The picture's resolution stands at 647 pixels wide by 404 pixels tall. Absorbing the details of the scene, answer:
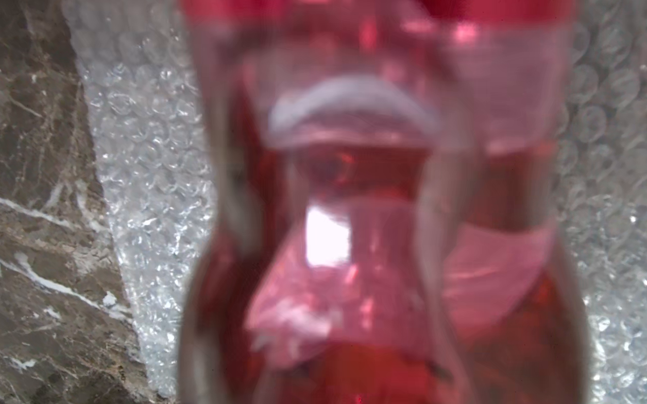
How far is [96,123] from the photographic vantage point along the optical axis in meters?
0.174

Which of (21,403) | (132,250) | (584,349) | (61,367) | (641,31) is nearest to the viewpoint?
(641,31)

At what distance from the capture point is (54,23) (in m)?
0.166

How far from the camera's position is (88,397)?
257mm

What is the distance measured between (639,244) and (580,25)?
2.53 inches

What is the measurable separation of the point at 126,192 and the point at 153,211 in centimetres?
1.5

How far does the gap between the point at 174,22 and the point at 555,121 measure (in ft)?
0.443

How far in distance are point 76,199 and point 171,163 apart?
6.6cm

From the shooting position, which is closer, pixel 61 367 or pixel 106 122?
pixel 106 122

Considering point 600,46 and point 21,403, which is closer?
point 600,46

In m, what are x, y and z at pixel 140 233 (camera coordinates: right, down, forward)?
(-0.084, 0.015, 0.184)

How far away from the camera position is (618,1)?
0.264ft

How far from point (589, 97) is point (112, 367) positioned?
0.907 feet

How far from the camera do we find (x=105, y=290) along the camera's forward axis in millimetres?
210

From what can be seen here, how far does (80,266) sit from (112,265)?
2.5cm

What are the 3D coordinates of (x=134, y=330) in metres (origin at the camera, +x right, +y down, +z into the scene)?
(-0.101, 0.067, 0.211)

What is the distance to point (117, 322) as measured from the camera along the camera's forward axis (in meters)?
0.216

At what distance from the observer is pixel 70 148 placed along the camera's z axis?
18.6cm

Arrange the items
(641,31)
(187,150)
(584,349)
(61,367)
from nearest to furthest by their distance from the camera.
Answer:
(641,31), (584,349), (187,150), (61,367)

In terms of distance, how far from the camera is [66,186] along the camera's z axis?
19.5cm

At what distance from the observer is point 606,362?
10.5cm

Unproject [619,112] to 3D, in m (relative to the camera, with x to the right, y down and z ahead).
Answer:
(0.084, -0.024, 0.086)

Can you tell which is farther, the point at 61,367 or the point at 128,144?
the point at 61,367
